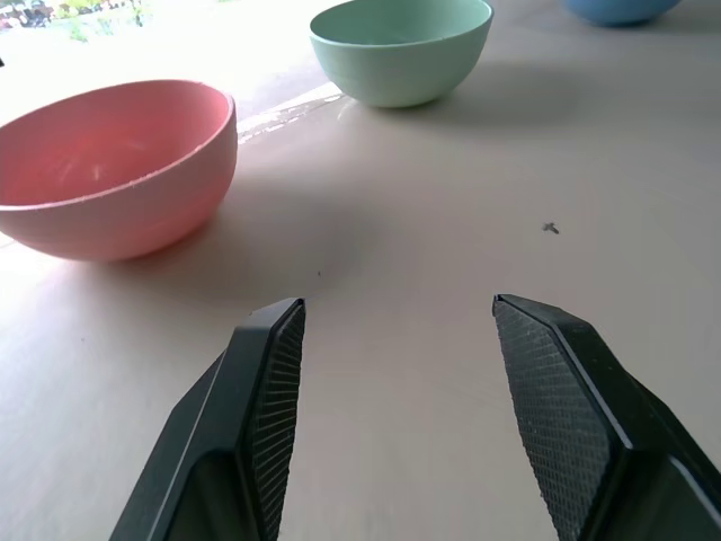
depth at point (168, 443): 6.2cm
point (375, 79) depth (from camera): 31.2cm
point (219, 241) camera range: 24.5cm
